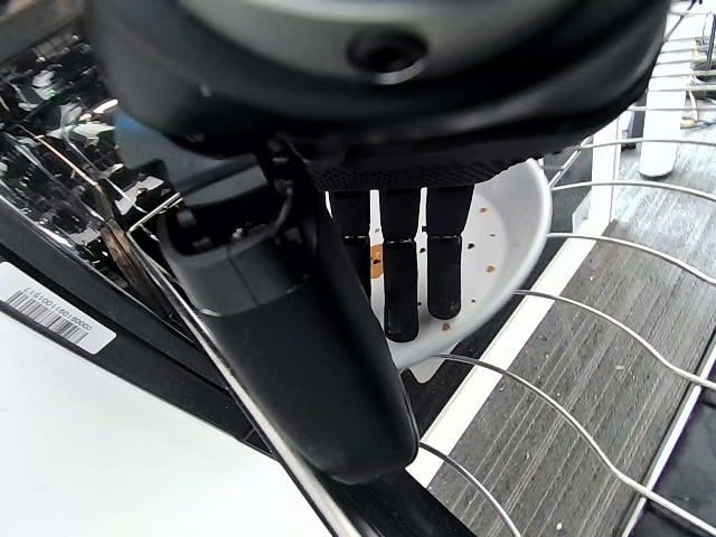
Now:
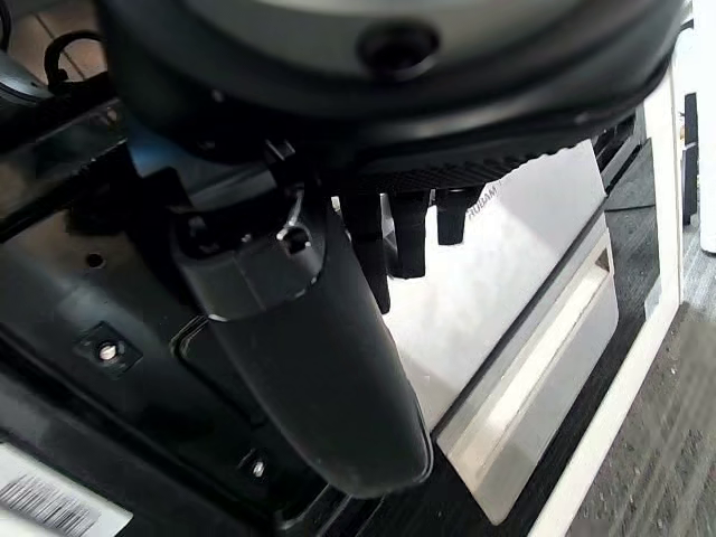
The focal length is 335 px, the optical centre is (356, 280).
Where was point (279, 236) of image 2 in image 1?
moved
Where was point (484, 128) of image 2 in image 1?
on the gripper
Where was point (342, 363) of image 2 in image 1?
on the gripper
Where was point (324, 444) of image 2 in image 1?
on the gripper
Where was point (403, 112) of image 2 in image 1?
on the gripper
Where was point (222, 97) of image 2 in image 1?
on the gripper
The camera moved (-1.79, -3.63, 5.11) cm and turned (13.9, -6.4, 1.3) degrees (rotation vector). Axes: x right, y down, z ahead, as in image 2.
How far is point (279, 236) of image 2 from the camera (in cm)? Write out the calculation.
Same point in image 1: it moved, so can't triangulate
Depth ~ 5.6 cm
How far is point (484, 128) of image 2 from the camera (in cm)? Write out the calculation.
Same point in image 1: it moves with the camera, so can't triangulate
Depth ~ 5.0 cm
